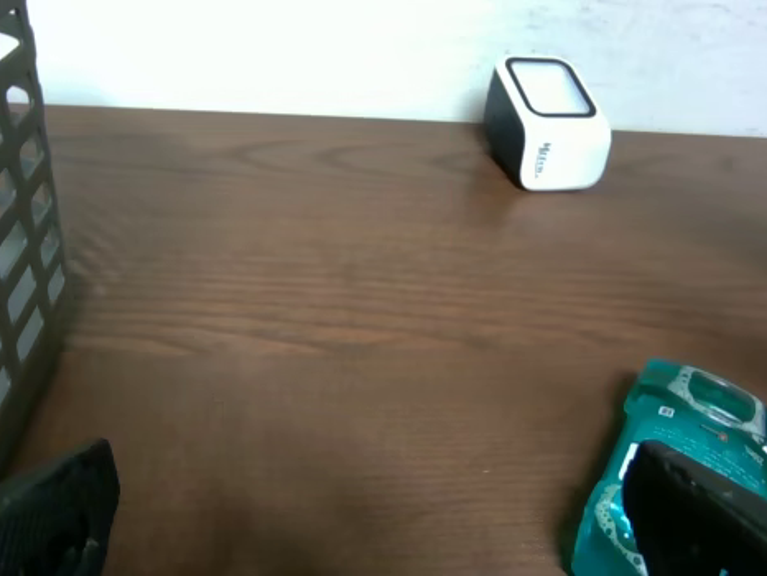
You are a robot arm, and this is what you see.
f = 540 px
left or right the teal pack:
right
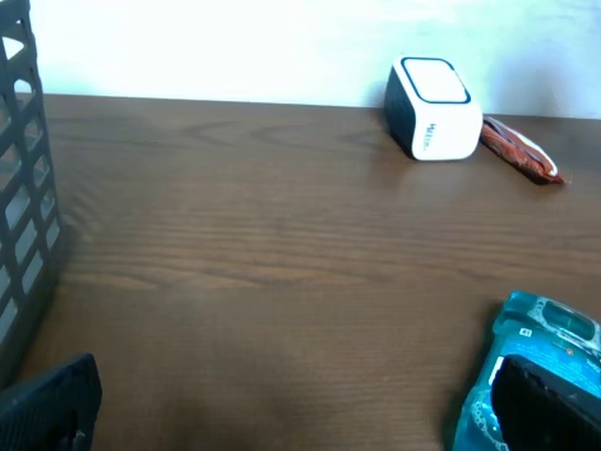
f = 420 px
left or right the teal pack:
right
